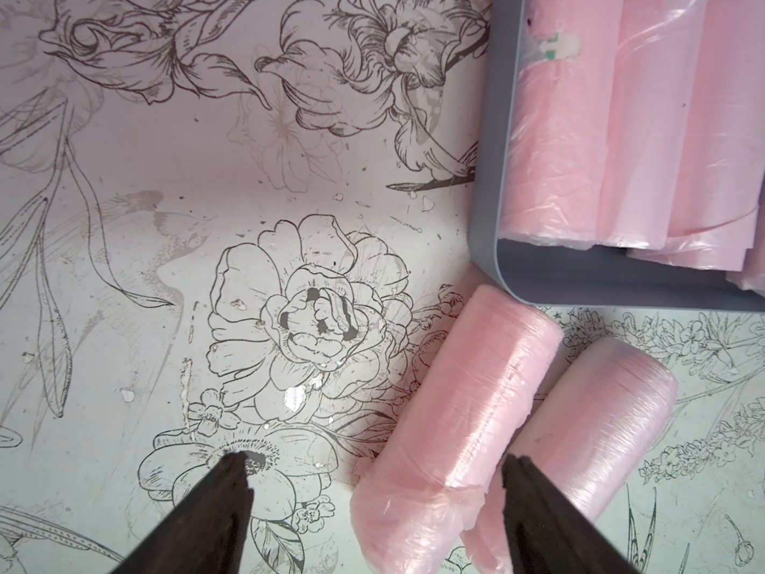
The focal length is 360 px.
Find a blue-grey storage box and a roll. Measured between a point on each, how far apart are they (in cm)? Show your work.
Blue-grey storage box: pixel (548, 274), depth ≈ 21.2 cm
Roll: pixel (419, 496), depth ≈ 16.5 cm
Difference across the image ≈ 12.4 cm
Depth difference = 21.2 - 16.5 = 4.7 cm
Total distance = sqrt(difference across the image^2 + depth difference^2) = sqrt(12.4^2 + 4.7^2) = 13.3 cm
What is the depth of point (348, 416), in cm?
20.2
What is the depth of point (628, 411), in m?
0.18
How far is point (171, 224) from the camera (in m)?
0.17
